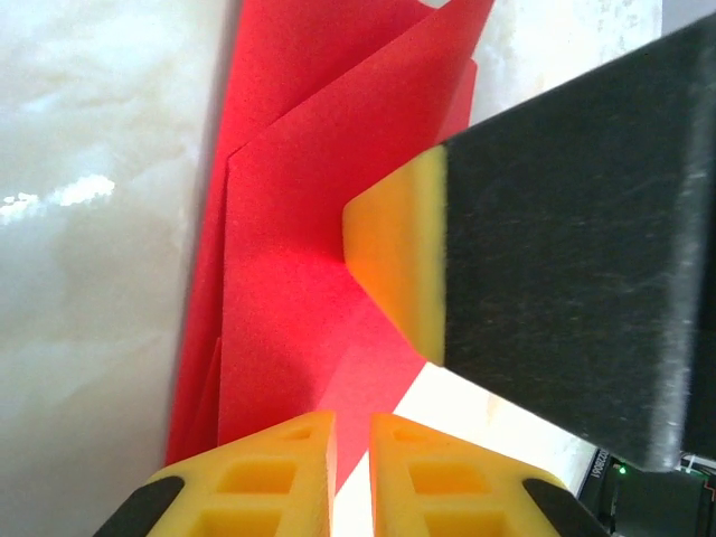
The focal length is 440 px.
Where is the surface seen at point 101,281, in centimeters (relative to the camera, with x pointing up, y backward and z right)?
(-0.2, -7.2, -4.1)

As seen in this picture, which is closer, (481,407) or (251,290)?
(251,290)

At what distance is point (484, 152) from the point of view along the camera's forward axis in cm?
5.1

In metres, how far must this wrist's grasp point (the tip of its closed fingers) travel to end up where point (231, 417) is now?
0.026

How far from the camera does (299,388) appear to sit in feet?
0.347

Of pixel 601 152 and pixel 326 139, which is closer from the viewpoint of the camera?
pixel 601 152

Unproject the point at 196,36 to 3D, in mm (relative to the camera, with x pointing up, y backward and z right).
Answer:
(43, -80, -28)

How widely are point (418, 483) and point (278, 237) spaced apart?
0.056m

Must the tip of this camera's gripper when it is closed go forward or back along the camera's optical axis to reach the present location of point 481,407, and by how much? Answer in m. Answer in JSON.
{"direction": "forward", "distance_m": 0.092}

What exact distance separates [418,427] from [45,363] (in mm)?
64

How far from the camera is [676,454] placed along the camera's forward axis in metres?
0.050

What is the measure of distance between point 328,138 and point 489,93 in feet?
0.292

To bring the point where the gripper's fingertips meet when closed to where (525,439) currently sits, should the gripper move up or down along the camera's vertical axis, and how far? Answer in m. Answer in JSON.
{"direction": "down", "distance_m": 0.053}

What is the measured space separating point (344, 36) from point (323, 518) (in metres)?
0.103

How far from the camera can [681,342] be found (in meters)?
0.046

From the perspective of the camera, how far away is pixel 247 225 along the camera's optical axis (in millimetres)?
90

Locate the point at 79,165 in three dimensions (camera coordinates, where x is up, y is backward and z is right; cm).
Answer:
(1.7, -6.8, -4.2)

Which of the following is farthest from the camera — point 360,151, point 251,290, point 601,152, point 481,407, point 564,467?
point 564,467

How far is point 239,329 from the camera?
0.092 m

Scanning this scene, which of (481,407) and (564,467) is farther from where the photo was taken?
(564,467)

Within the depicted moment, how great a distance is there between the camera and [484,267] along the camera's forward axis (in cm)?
5.3

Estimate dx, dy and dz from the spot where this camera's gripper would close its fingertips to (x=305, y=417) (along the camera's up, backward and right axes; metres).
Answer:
(0.006, 0.008, -0.010)

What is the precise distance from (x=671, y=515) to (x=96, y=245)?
379mm

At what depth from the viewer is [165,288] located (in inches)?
3.16

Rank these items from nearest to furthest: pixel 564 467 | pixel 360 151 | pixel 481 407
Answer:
pixel 360 151
pixel 481 407
pixel 564 467

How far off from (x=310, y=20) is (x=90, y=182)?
0.060 meters

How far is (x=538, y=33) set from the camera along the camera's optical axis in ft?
0.628
